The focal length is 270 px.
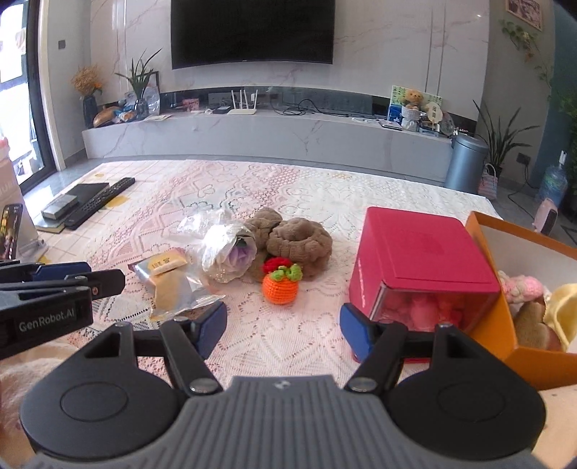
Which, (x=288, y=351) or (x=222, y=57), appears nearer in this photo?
(x=288, y=351)

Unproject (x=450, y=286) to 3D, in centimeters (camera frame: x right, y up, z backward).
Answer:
(12.9, -3.4, -18.1)

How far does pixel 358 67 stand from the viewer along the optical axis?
1.52m

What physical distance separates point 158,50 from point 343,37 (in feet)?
4.62

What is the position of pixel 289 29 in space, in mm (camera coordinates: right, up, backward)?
(26, 1406, -1360)

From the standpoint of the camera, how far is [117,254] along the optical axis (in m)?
0.37

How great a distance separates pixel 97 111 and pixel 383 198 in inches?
105.57

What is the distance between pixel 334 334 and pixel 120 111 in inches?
96.25

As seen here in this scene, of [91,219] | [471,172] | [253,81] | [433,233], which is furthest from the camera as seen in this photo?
[253,81]

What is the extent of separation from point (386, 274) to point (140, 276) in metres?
0.28

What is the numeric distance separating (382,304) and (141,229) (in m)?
0.40

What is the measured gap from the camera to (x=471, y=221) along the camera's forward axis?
279 millimetres

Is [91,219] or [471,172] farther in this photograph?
[471,172]

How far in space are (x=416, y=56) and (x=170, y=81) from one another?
187.2cm

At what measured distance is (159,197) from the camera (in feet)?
1.70

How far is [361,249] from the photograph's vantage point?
0.934ft

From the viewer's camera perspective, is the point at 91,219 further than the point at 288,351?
Yes

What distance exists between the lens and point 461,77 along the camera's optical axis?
1364 mm

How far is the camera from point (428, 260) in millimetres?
204

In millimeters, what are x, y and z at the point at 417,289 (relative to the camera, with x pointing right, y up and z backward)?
(97, -33, -181)

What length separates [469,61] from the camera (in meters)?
1.26

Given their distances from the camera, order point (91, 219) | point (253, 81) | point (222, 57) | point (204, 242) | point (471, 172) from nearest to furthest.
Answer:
point (204, 242) < point (91, 219) < point (471, 172) < point (222, 57) < point (253, 81)

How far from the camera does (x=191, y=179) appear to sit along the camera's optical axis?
1.895 feet
